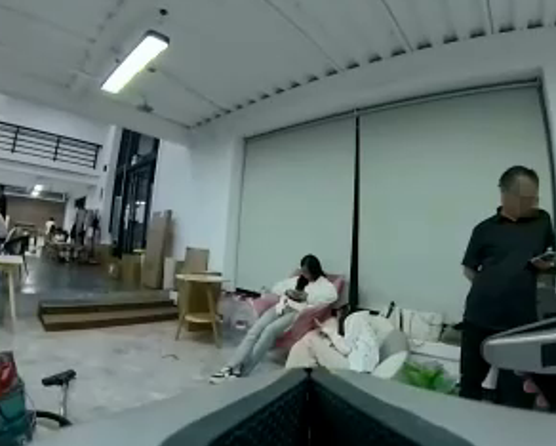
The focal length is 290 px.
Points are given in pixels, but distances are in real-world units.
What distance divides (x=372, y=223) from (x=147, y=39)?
8.193 feet

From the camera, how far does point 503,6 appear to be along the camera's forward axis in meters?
1.484

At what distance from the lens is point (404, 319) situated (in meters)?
2.223

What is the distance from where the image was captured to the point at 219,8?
2001mm

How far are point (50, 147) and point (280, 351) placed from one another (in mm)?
6192

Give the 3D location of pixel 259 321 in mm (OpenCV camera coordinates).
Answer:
(-160, 827, 2364)

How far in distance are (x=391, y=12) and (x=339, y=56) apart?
0.731 meters

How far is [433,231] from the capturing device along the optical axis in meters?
2.307

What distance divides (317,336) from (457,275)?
1282 millimetres

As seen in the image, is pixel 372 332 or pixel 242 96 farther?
pixel 242 96

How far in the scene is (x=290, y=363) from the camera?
77.60 inches

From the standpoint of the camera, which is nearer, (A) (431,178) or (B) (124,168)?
(A) (431,178)

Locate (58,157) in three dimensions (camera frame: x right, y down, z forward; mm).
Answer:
(-4729, -1415, 5420)

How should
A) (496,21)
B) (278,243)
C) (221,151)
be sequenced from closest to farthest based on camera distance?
(496,21) → (278,243) → (221,151)

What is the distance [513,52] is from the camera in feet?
5.616

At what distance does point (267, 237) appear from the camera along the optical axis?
3.594 metres

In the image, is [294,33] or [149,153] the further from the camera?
[149,153]

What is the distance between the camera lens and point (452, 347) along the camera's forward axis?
1901mm

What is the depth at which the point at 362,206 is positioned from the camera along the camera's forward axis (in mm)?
2795

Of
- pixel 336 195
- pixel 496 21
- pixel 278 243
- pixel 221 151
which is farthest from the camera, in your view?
pixel 221 151

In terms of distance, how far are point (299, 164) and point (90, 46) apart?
8.452 feet

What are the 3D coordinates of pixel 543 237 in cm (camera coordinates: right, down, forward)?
(136.5, 6.7, 114.3)

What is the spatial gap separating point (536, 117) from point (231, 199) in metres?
3.506
